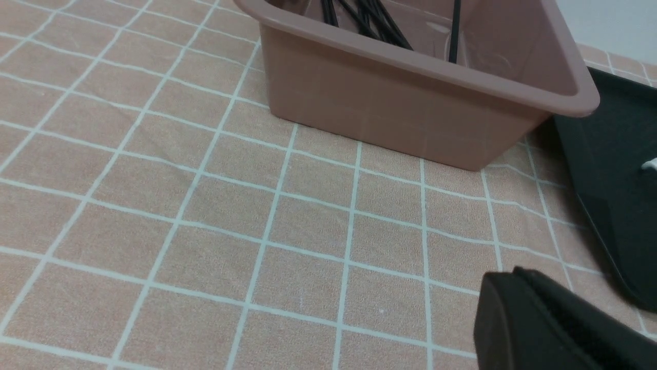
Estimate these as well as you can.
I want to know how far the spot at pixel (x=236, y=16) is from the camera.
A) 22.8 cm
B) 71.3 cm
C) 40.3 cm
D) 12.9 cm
C) 40.3 cm

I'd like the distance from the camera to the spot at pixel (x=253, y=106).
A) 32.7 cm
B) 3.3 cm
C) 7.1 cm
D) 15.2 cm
A) 32.7 cm

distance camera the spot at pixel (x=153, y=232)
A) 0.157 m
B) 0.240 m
B) 0.240 m

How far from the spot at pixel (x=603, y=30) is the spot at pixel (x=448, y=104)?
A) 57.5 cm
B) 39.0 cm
B) 39.0 cm

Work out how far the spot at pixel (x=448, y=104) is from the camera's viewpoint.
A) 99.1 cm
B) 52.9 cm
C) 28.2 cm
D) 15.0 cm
C) 28.2 cm

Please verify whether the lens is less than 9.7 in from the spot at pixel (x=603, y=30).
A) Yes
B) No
B) No

